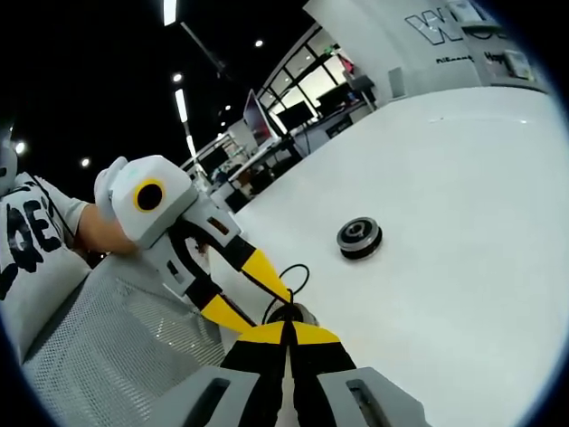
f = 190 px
farther target (point [279, 63], point [354, 81]) = point [279, 63]
sensor-to-point [351, 241] distance (cm) = 16
sensor-to-point [175, 248] distance (cm) = 15
Euclidean distance point [349, 98] to point [354, 81] (cm) = 30
point [349, 98]-point [299, 105] closer to camera = point [349, 98]
camera depth of point [336, 132] (cm) = 197
